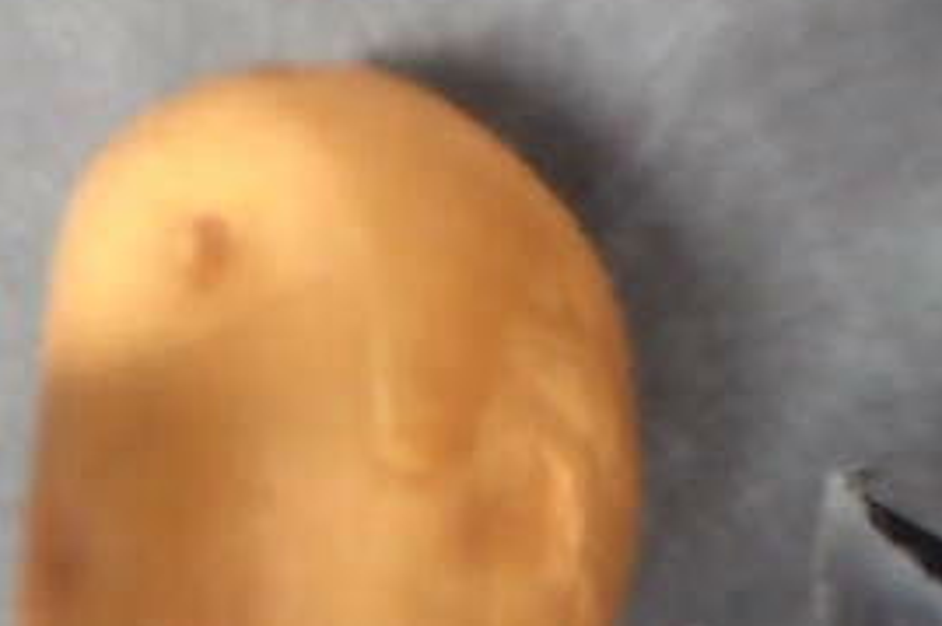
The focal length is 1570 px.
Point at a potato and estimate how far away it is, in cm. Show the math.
Location: (334, 505)
Edge pixels: (30, 515), (629, 572)
Span in pixels = sqrt((629 - 30)^2 + (572 - 515)^2) = 602 px
Physical span ≈ 5.9 cm
Distance = focal length * physical span / span in pixels = 1570 * 5.9 / 602 = 15.4 cm
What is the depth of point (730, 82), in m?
0.184
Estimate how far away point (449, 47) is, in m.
0.189
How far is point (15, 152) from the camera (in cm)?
19.7
